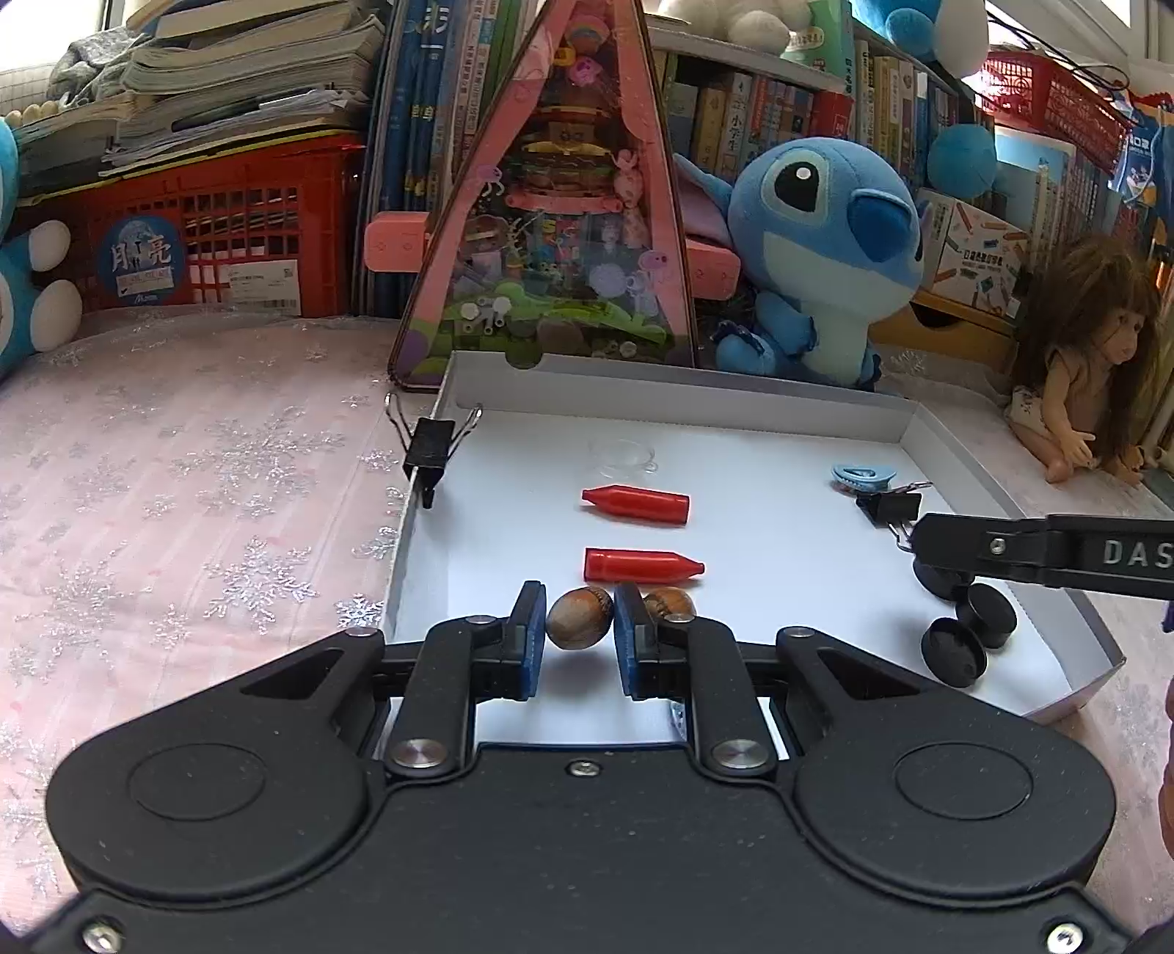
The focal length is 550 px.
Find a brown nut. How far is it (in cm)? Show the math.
Pixel: (577, 621)
Edge pixels: (580, 588), (580, 649)
Size in the image = 649 − 588 = 61 px
Actual size ≈ 1.7 cm
Depth = focal length × actual size ÷ size in the image = 550 × 1.7 ÷ 61 = 15.3 cm
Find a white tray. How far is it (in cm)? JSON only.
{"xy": [789, 551], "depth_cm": 23.1}
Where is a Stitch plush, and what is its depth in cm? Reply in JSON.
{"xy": [825, 230], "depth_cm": 27.5}
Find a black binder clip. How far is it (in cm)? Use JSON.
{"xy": [430, 442], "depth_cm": 20.3}
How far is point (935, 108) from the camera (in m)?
0.363
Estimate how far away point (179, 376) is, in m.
0.274
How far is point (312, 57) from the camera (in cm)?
24.5
